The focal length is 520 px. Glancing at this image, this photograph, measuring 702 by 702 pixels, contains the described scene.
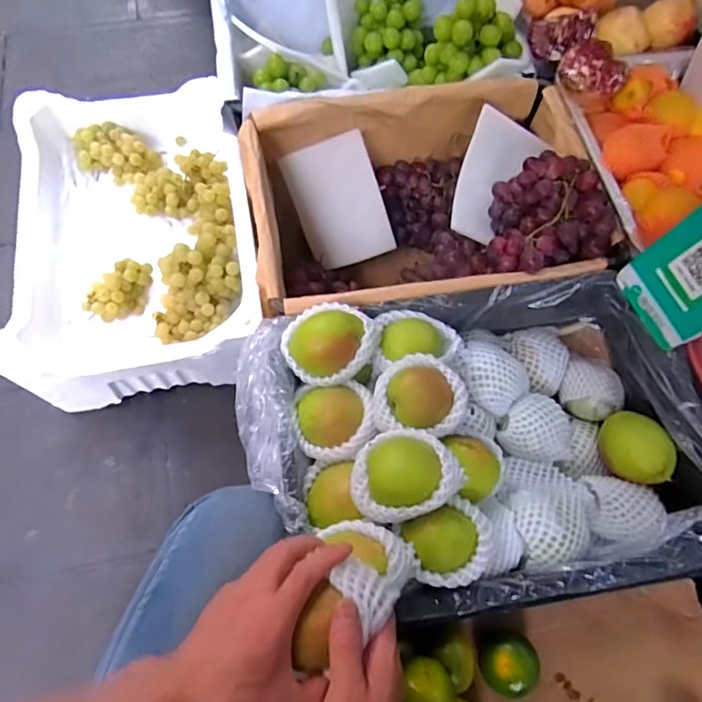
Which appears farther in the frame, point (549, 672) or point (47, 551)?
point (47, 551)

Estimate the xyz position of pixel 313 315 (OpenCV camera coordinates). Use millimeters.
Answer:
(-43, -41, 598)

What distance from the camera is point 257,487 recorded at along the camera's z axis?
55.1cm

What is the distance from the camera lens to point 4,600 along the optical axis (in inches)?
29.61

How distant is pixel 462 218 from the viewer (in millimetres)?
745

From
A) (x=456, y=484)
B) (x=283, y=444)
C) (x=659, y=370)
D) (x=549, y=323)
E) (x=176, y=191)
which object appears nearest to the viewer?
(x=456, y=484)

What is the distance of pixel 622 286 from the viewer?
66.1 cm

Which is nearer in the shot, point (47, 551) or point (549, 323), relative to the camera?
point (549, 323)

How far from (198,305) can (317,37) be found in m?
0.602

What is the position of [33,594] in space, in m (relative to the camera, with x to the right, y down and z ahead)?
(-0.463, 0.354, 0.752)

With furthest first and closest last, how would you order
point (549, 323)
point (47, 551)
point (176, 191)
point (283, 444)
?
point (176, 191) → point (47, 551) → point (549, 323) → point (283, 444)

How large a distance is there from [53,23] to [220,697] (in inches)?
56.61

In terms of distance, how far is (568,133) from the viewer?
2.527ft

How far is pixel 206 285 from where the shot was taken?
0.807m

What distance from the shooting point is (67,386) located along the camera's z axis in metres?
0.749

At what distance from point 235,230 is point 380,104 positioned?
0.976 feet

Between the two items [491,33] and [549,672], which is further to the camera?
[491,33]

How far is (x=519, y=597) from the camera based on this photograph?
50.3cm

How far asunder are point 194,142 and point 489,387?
0.748 metres

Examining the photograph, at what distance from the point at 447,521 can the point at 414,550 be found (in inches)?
1.73

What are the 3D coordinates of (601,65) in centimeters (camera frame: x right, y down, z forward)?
(35.2, -40.0, 72.4)

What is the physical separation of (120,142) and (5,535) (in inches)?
26.77

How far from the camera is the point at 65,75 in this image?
1.118m
